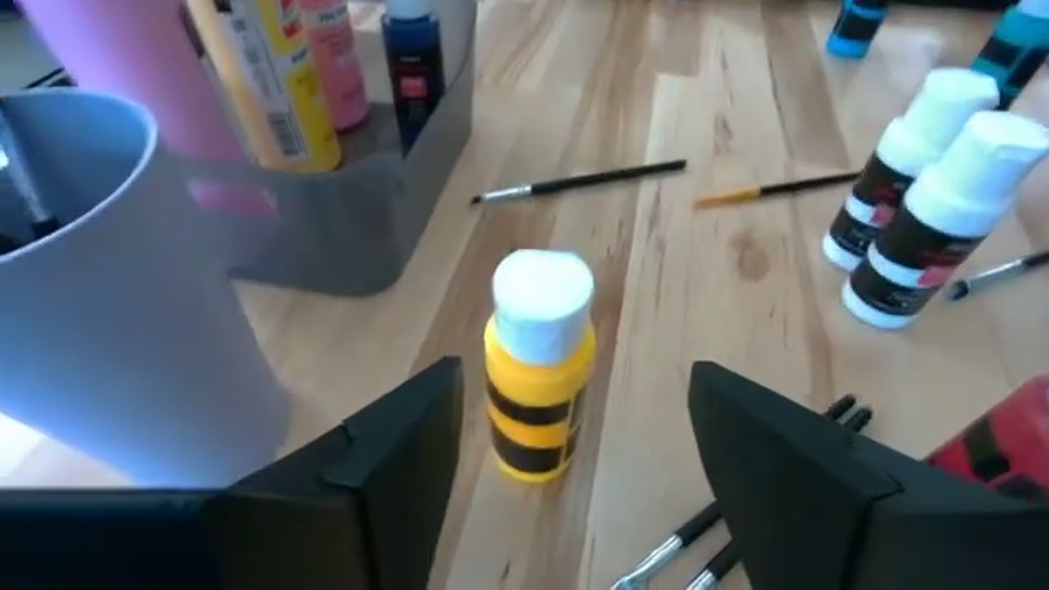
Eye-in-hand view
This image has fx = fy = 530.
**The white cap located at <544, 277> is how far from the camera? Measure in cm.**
I'd estimate 14.4 cm.

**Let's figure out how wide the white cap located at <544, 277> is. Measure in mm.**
I'd put it at 25 mm.

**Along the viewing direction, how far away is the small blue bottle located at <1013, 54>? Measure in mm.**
It's roughly 325 mm from the lens.

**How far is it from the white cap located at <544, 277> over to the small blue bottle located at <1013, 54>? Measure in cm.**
Around 37.6 cm.

